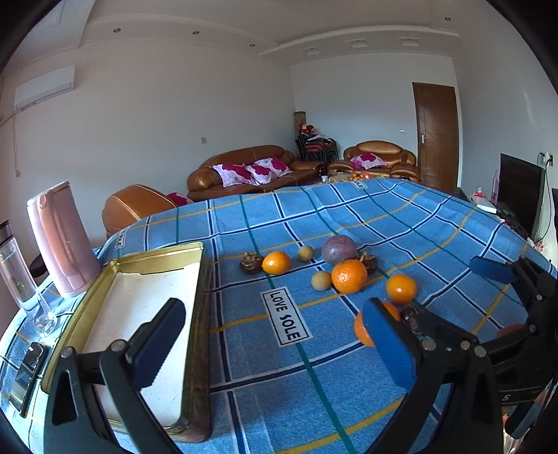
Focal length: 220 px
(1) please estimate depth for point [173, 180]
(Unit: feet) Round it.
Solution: ~8 ft.
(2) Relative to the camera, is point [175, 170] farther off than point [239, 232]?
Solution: Yep.
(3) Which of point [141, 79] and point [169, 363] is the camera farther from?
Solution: Point [141, 79].
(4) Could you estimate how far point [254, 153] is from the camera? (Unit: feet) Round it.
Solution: ~10 ft.
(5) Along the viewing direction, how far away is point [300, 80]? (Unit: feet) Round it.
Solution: ~12 ft.
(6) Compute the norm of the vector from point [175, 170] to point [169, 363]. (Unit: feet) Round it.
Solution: ~9 ft.
